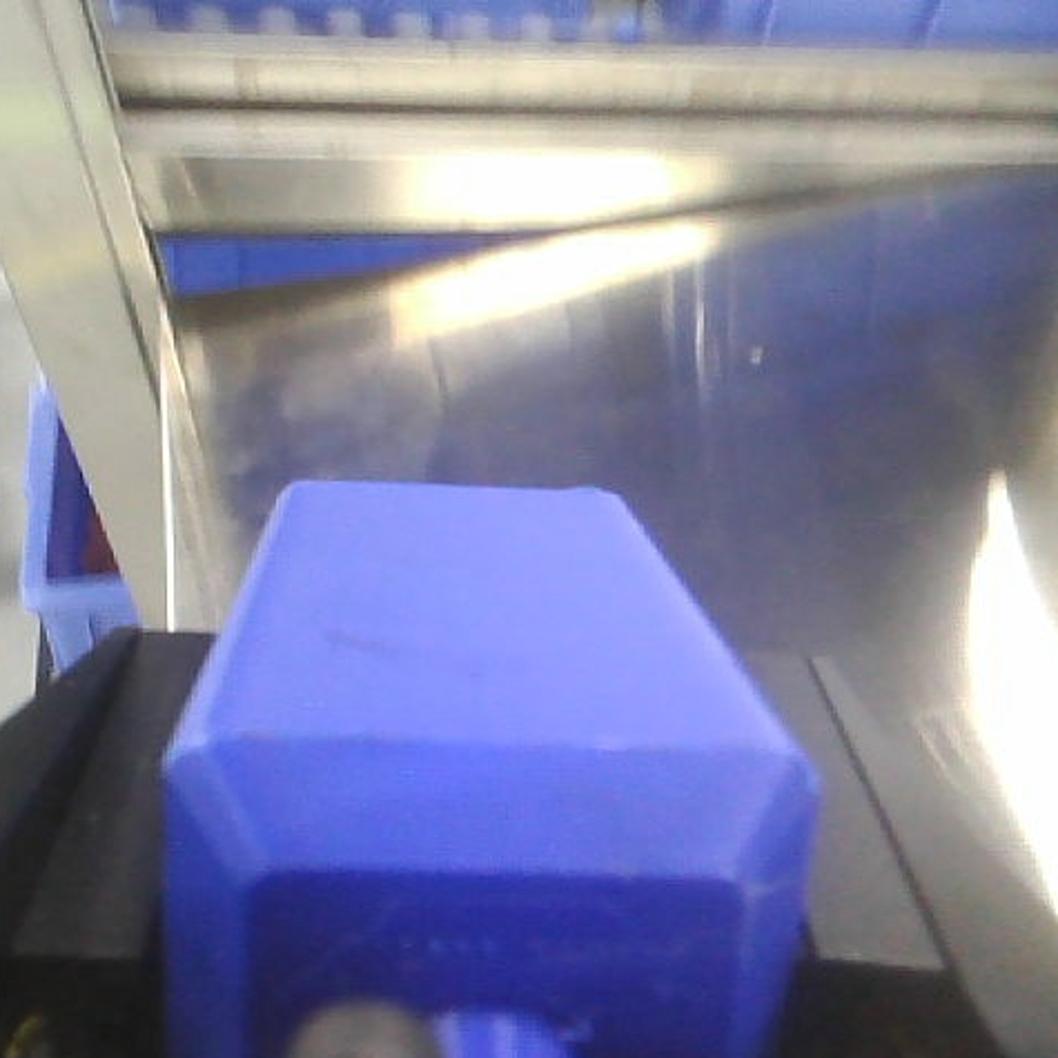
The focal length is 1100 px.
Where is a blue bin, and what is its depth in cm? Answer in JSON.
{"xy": [477, 769], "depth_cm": 7.1}
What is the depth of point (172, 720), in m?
0.100
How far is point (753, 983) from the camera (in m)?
0.071
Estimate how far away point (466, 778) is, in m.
0.071
